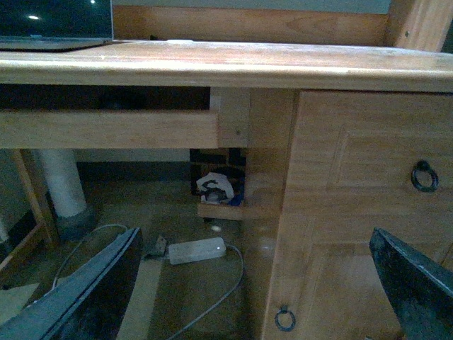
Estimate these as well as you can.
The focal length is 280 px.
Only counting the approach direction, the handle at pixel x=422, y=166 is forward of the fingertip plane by 0.29 meters.
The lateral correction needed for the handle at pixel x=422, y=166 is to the right.
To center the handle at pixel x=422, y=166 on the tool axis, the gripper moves 0.28 meters to the right and 0.13 meters down.
